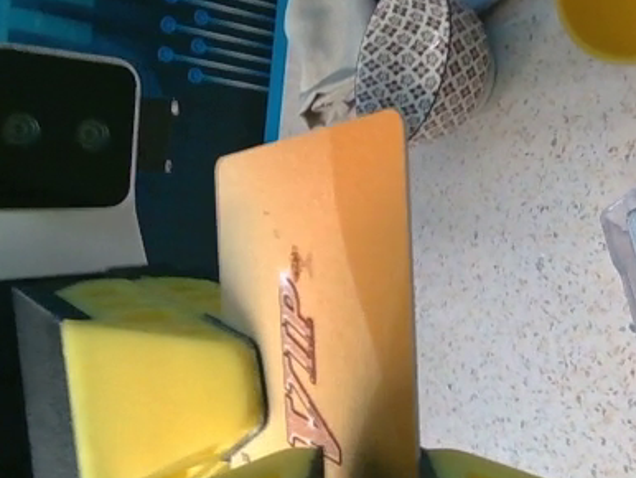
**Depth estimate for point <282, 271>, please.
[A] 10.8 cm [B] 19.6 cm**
A

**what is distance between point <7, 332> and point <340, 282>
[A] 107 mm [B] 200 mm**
A

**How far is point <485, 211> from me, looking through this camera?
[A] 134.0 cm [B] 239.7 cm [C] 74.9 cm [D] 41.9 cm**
D

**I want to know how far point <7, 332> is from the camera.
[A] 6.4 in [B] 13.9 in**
A

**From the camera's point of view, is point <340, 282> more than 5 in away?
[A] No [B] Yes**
A

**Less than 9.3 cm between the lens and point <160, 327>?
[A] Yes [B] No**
B

